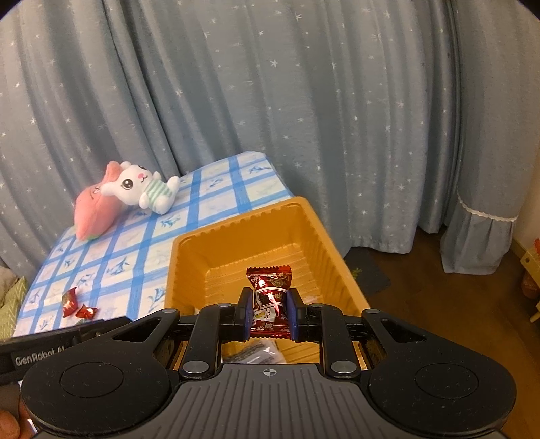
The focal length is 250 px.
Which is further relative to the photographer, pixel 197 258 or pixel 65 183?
pixel 65 183

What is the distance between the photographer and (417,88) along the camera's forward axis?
71.0cm

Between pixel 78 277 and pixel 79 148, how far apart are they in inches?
19.20

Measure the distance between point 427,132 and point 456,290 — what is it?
0.754 meters

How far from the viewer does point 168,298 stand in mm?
285

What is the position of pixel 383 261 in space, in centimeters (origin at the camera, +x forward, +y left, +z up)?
(123.4, -60.3, -14.3)

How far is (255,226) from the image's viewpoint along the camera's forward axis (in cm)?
38.4

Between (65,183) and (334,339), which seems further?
(65,183)

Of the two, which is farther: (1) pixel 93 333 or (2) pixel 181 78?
(2) pixel 181 78

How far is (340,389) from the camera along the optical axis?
48mm

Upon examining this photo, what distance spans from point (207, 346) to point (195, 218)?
0.493 m

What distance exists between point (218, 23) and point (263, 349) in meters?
0.836

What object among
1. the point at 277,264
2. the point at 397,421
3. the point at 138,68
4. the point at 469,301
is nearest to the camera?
the point at 397,421

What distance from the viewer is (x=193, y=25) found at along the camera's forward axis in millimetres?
553

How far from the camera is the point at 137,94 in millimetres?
605

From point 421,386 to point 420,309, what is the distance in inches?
46.48

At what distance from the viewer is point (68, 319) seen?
380mm

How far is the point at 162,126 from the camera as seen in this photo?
71.5 cm

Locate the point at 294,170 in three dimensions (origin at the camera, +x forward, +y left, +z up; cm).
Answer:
(90.2, -9.2, 23.1)

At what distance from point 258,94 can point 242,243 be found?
57.8cm

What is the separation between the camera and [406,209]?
1.053 m

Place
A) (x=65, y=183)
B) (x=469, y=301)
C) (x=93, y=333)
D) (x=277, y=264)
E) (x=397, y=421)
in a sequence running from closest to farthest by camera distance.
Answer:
(x=397, y=421) → (x=93, y=333) → (x=277, y=264) → (x=65, y=183) → (x=469, y=301)

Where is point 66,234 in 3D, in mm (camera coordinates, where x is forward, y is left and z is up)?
(710, 738, -1)
